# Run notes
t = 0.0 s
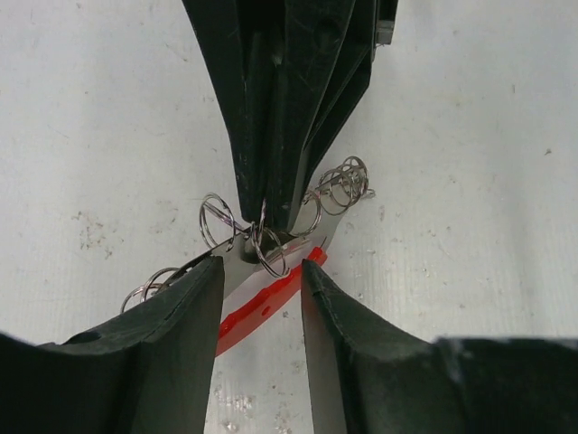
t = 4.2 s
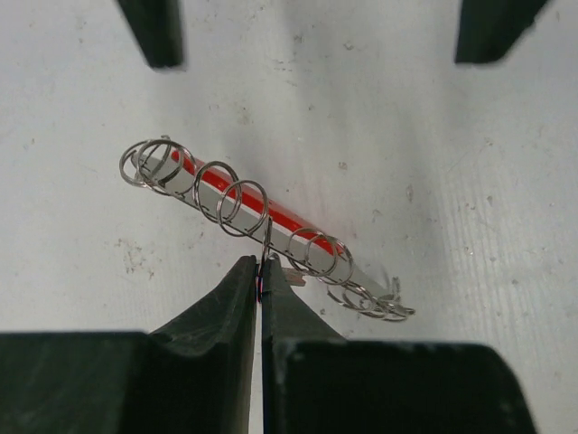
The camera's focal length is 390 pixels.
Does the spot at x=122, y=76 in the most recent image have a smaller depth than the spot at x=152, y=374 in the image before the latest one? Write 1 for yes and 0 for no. 0
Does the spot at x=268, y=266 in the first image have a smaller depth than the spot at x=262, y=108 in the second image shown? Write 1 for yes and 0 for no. 1
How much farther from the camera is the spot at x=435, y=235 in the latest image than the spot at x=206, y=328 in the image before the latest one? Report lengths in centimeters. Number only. 12.7
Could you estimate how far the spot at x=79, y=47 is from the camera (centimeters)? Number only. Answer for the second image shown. 29.1
